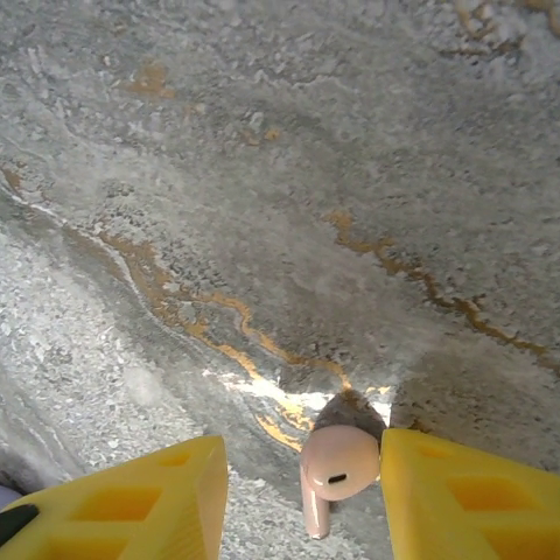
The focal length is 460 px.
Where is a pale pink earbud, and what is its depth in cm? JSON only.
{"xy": [338, 463], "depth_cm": 9.1}
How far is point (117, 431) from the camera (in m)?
0.13
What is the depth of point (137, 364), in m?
0.12
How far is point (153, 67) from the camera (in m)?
0.09
